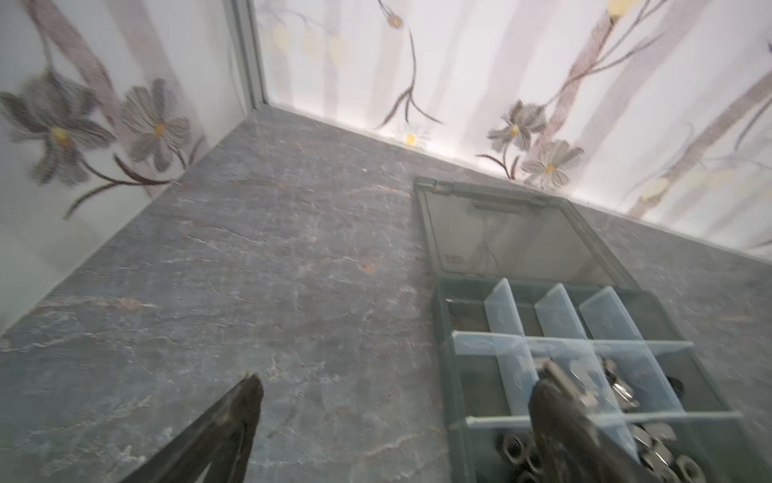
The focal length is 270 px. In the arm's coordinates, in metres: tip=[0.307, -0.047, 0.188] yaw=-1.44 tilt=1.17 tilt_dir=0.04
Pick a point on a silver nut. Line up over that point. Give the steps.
Silver nut: at (684, 461)
Going straight down, the gripper lands at: (346, 445)
Gap right in the image: about 0.344 m
Gap up in the image: about -0.012 m
Image right, in the arm's axes = (cos(yaw), sin(yaw)) = (cos(-1.44), sin(-1.44)) = (0.130, -0.991)
Image up, in the arm's axes = (-sin(yaw), cos(yaw)) = (0.991, 0.130)
Move = gap right * image right + gap up * image up = 0.344 * (0.130, -0.991) + (-0.012) * (0.991, 0.130) = (0.033, -0.342) m
New position = tip + move = (0.307, -0.047) + (0.033, -0.342) = (0.340, -0.389) m
Distance to move = sqrt(0.033^2 + (-0.342)^2) = 0.344 m
Already lined up (within 0.02 m)? 0.344 >= 0.02, so no
